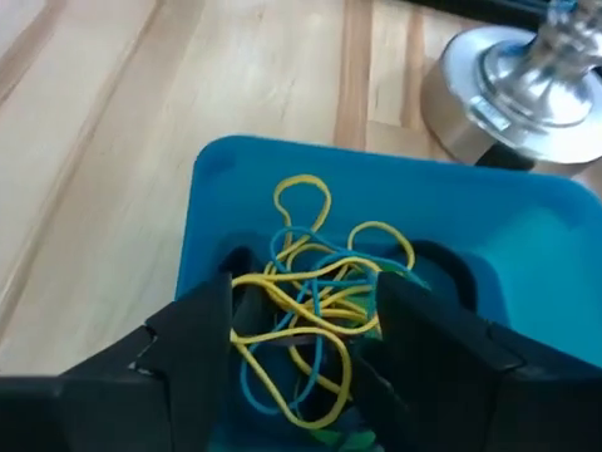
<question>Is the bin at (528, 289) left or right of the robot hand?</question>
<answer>Right</answer>
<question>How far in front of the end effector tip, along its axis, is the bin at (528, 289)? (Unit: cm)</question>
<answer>9.3cm</answer>
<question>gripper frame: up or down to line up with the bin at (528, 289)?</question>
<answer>Down</answer>
